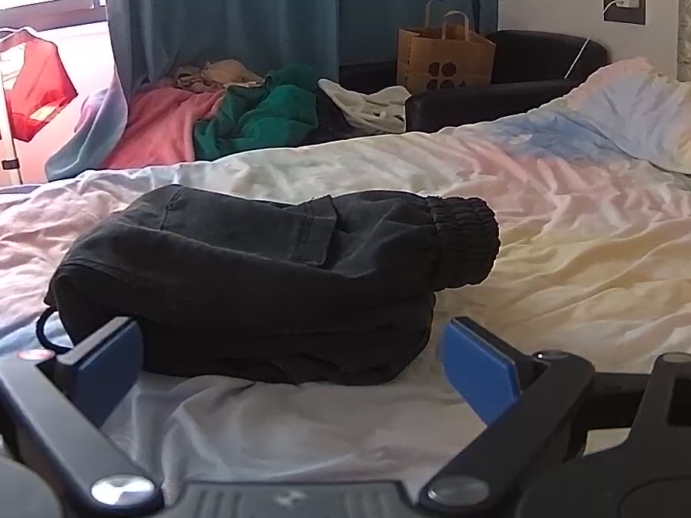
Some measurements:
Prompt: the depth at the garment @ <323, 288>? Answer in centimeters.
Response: Roughly 38.1 centimeters

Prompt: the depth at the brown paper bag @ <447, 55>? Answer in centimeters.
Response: Roughly 178.2 centimeters

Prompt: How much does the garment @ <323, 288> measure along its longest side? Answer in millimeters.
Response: Roughly 280 millimeters

